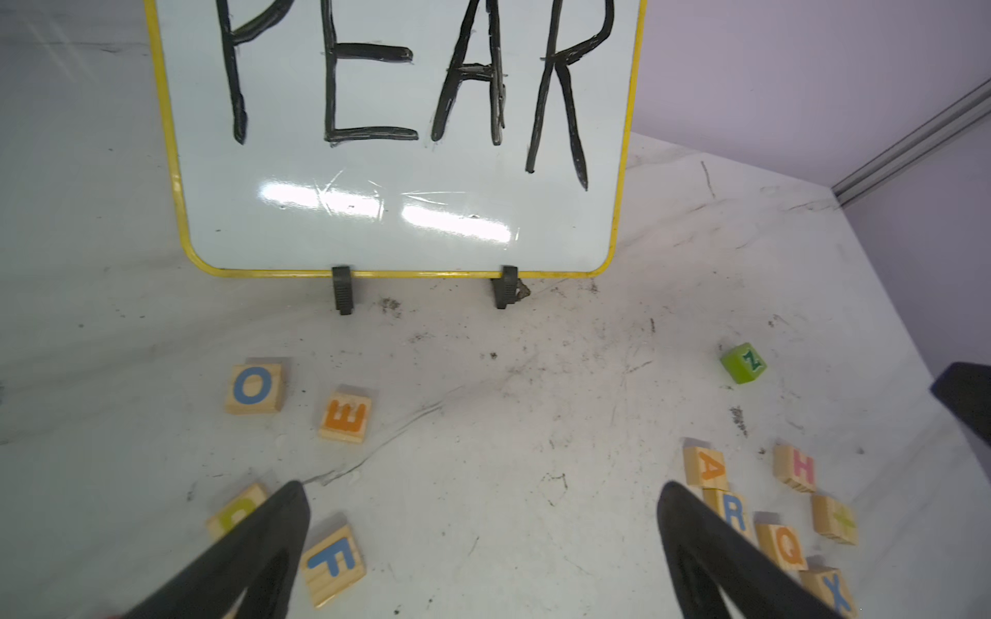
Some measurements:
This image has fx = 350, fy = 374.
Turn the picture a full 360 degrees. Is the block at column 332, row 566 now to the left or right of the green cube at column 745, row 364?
left
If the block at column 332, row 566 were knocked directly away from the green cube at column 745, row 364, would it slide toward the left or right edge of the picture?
left
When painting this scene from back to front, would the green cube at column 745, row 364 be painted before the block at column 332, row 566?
yes
